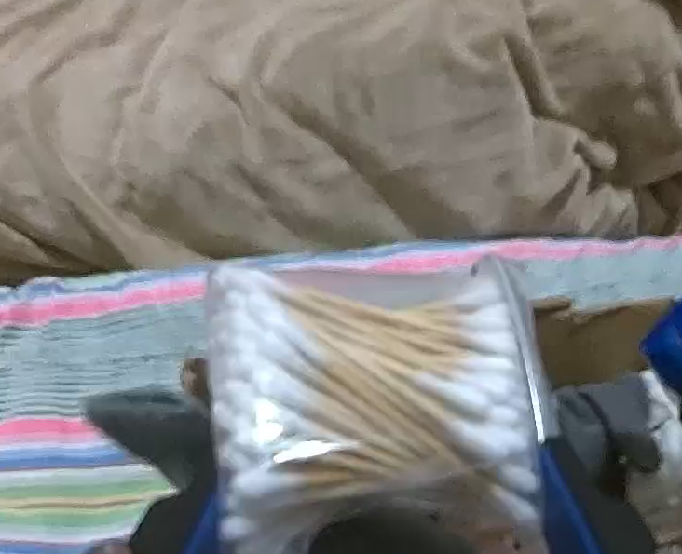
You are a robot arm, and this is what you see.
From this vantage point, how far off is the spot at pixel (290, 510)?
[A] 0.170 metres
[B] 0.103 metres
[B]
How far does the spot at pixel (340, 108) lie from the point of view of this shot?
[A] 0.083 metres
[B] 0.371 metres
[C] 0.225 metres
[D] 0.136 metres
[B]
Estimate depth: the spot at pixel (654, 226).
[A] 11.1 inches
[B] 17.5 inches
[B]
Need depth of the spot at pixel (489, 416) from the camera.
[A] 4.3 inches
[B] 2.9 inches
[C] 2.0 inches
[A]
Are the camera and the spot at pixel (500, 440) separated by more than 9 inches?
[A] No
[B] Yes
[A]
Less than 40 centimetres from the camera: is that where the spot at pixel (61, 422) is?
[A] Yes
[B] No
[A]
